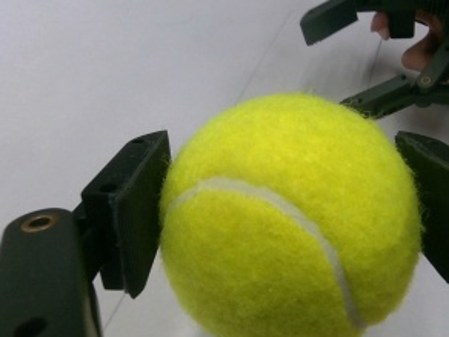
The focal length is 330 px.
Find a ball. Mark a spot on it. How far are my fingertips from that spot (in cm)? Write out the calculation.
Where the fingertips would meet: pixel (274, 168), depth: about 10.8 cm
Ball: pixel (289, 222), depth: about 7.0 cm
Forward = object depth - fingertip depth = 7.0 - 10.8 = -3.8 cm
Right of the fingertips: about 0.2 cm
Down from the fingertips: about 1.3 cm
Total distance = sqrt(forward^2 + right^2 + down^2) = sqrt((-3.8)^2 + 0.2^2 + 1.3^2) = 4.0 cm
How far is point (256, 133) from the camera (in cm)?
7.6
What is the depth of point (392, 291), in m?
0.078
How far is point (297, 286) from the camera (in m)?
0.072
